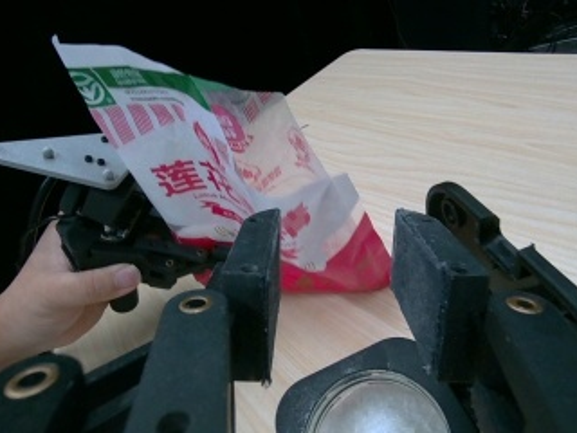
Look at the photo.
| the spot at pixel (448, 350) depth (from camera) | 2.9 inches |
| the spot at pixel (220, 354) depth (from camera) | 2.3 inches |
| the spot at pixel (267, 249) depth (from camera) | 3.2 inches |
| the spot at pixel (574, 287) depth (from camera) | 2.9 inches |
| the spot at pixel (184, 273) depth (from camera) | 10.8 inches |
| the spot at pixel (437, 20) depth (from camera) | 56.4 inches |
